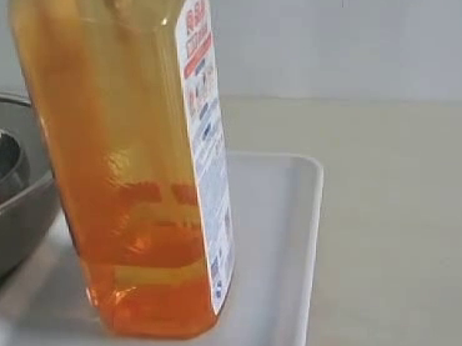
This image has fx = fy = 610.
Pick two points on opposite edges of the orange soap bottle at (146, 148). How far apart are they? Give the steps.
Actual span ≈ 9.3 cm
Edge pixels: (51, 158), (224, 140)
Span in pixels = √((224 - 51)² + (158 - 140)²) = 174 px
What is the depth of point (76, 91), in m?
0.274
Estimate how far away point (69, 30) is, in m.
0.258
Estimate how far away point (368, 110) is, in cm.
65.7
